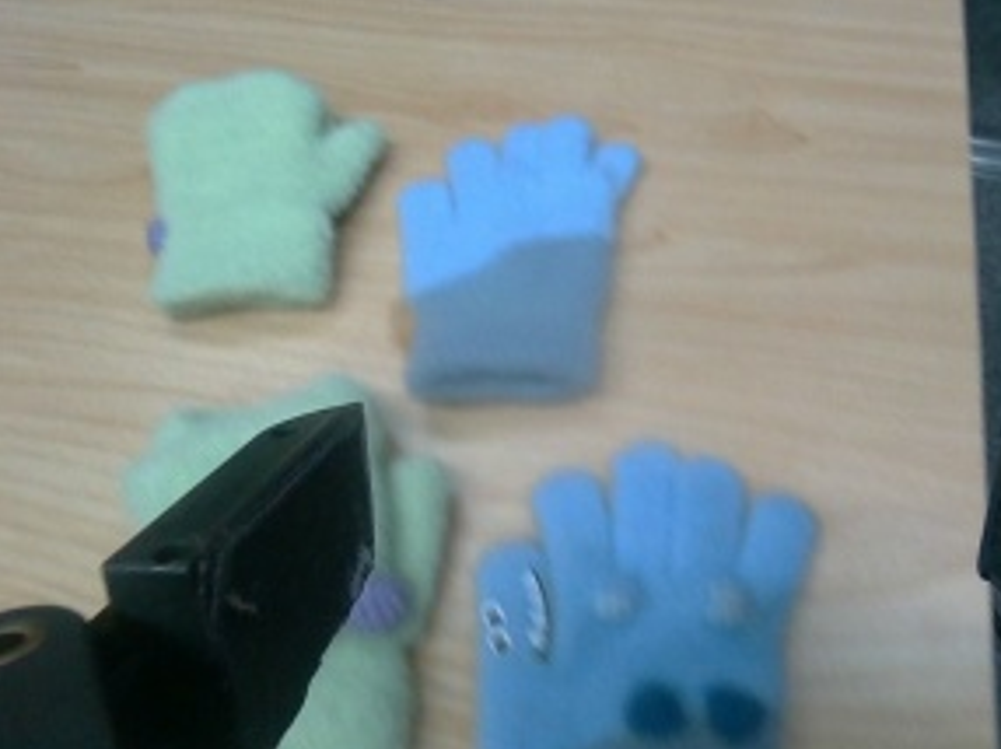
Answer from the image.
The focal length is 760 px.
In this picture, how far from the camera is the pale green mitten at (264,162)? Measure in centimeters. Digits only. 26.9
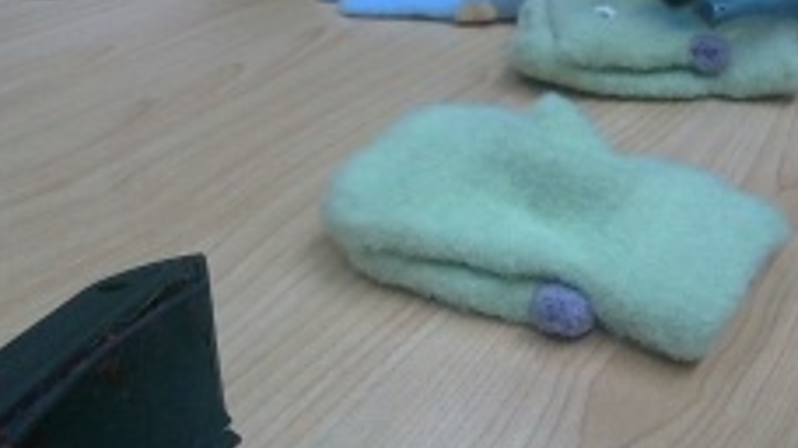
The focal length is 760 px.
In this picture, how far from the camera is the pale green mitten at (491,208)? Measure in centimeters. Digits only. 19.1
